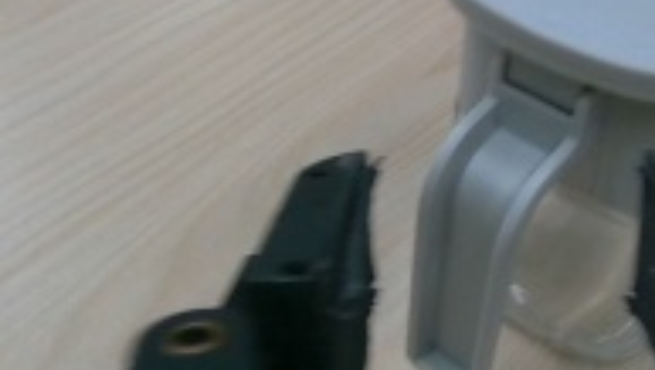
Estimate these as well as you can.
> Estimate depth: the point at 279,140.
276 mm, roughly.
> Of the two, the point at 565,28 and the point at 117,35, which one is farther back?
That would be the point at 117,35.
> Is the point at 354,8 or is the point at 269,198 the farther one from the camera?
Probably the point at 354,8.
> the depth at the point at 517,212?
135 mm, roughly.
